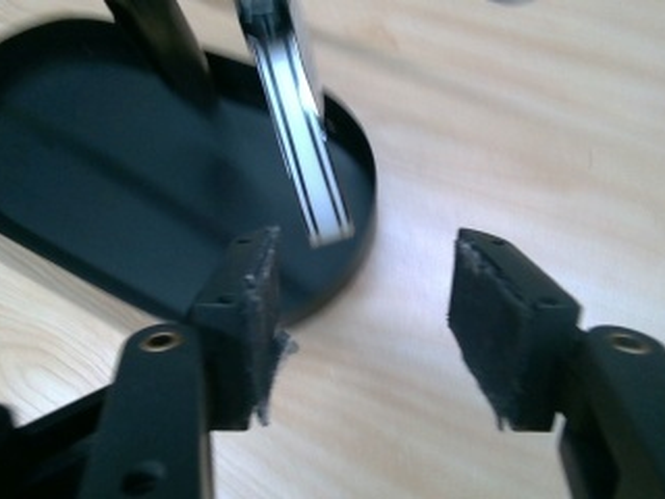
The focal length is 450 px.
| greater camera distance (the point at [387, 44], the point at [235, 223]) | the point at [387, 44] |
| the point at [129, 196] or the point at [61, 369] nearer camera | the point at [61, 369] |
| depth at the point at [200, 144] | 28.4 cm |
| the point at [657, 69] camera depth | 27.8 cm |
